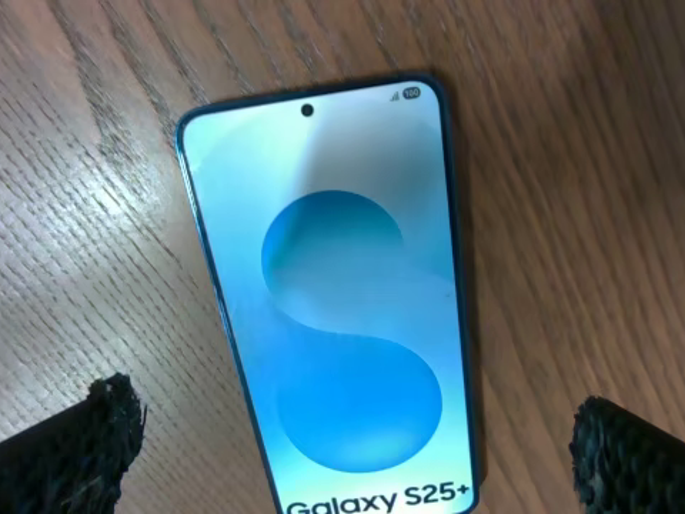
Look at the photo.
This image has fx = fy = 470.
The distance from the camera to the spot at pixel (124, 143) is 0.138 metres.
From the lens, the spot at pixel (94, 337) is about 0.158 metres away.
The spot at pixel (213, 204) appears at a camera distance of 0.137 metres.
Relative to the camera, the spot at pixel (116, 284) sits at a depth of 0.152 metres.
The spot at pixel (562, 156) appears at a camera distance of 0.142 metres.
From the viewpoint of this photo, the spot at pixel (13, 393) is 0.165 metres away.
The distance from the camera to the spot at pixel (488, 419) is 0.173 metres.
